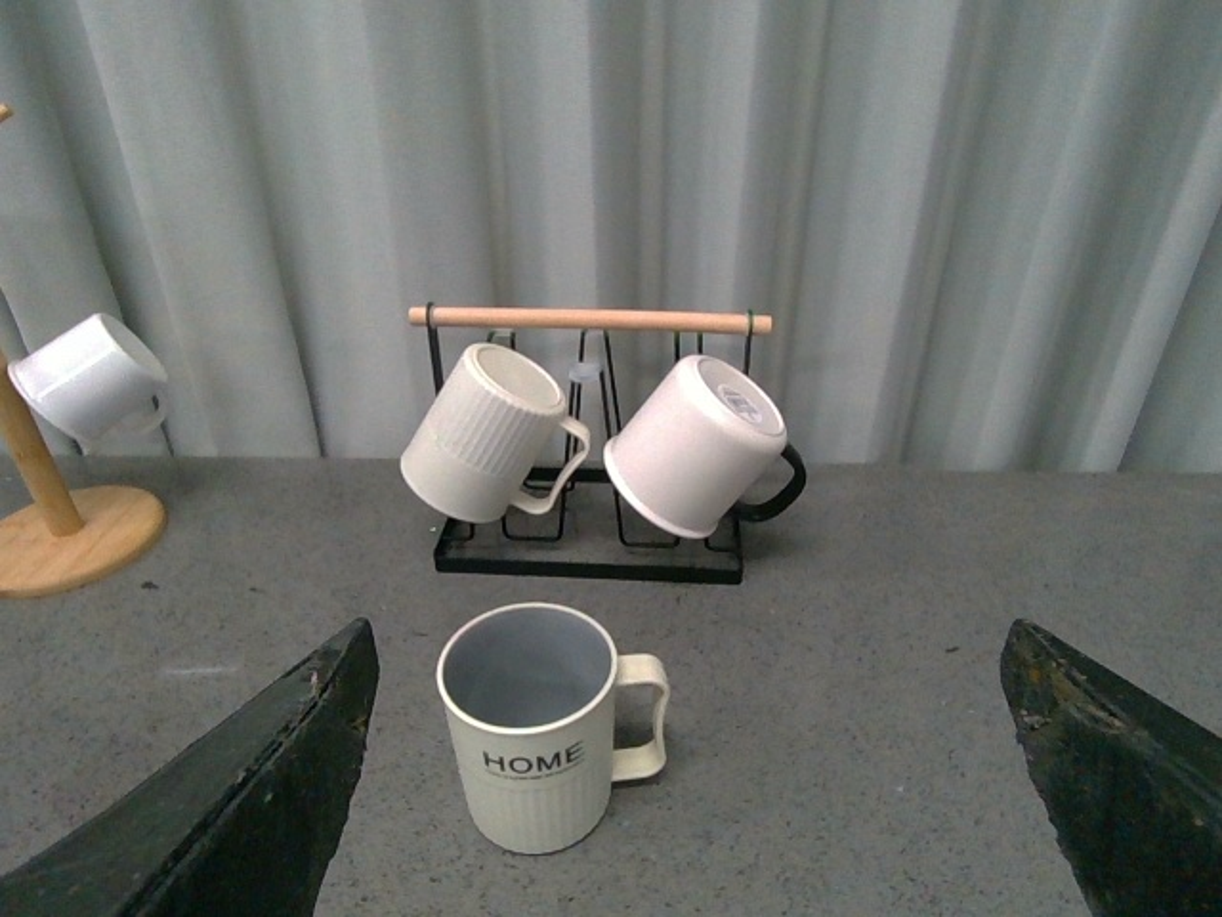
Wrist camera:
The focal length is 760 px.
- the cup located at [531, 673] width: 0.104 metres
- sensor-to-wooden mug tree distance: 0.575 metres
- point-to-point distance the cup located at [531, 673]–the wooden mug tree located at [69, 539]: 0.410 metres
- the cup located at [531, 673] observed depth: 0.409 metres
